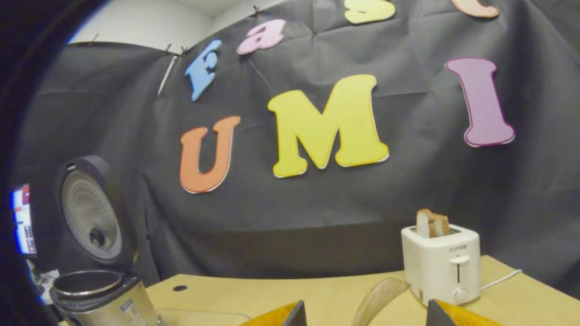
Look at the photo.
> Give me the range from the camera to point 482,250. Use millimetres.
around 470 mm
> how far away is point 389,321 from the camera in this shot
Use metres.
around 0.330 m
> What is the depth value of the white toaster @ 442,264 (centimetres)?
around 32.4 cm
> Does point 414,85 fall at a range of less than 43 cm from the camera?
no
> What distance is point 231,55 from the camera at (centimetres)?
around 100.7 cm
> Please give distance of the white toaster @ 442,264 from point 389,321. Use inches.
around 6.6 in
